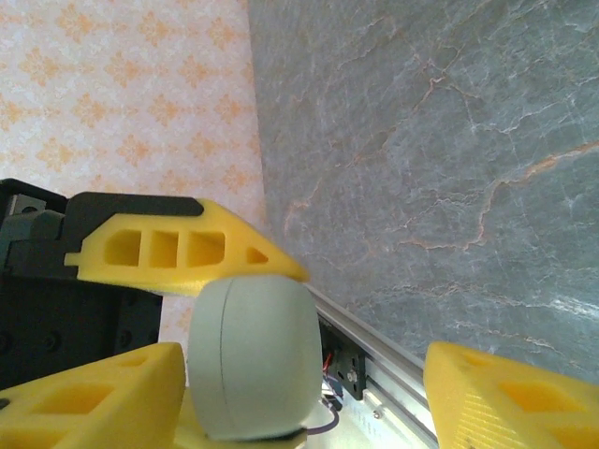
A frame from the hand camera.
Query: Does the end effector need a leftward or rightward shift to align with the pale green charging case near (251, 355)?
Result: Left
